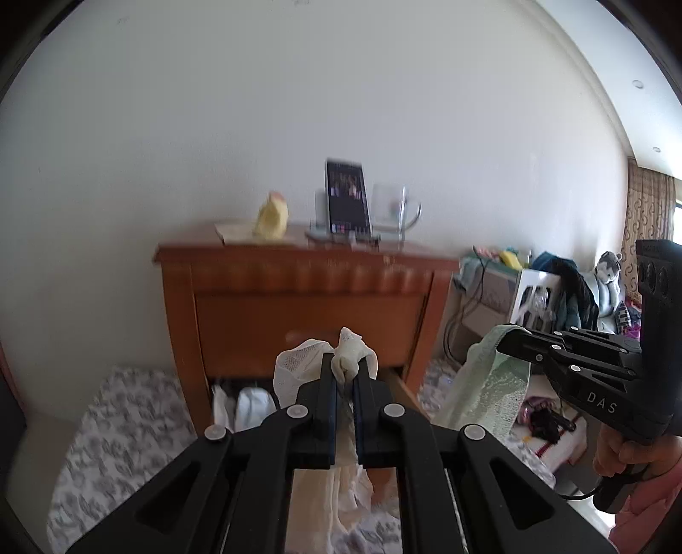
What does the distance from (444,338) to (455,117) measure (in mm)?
881

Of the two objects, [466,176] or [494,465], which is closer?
[494,465]

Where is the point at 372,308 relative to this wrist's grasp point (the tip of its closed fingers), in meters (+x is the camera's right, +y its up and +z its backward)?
(0.054, 0.009, -0.300)

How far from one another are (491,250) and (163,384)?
1315mm

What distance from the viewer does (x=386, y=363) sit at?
48.6cm

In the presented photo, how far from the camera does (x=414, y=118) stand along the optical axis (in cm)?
70.1

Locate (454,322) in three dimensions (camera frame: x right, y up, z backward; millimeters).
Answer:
(472, -125, -1000)

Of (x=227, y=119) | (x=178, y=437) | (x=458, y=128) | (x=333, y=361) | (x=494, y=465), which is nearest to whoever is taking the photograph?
(x=494, y=465)

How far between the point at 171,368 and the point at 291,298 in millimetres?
646

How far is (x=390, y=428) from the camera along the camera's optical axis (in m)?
0.069

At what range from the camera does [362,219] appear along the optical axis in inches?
17.19

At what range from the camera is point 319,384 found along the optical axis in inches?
3.66

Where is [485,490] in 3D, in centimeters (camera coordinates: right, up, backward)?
(3.3, -4.5, -3.9)

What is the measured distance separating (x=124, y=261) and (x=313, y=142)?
0.658 metres

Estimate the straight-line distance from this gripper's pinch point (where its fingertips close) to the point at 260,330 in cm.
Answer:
28.1

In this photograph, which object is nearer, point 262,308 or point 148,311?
point 262,308

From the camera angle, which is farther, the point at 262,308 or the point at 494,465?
the point at 262,308

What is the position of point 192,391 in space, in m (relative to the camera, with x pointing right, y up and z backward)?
(-0.250, -0.168, -0.369)

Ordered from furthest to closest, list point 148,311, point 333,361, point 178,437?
point 148,311 → point 178,437 → point 333,361

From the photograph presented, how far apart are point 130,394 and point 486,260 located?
4.128 feet

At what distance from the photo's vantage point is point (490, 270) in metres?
0.782

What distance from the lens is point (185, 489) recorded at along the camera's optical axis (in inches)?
1.73

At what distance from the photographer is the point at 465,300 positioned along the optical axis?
91.1cm

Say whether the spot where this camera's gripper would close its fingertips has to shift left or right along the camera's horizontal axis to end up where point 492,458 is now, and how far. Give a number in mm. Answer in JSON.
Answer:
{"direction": "right", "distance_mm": 40}

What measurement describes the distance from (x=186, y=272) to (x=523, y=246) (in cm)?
133.8

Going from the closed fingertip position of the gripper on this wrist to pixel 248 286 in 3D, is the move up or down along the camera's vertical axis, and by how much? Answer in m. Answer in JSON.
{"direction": "up", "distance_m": 0.043}

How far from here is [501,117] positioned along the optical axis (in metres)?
0.788
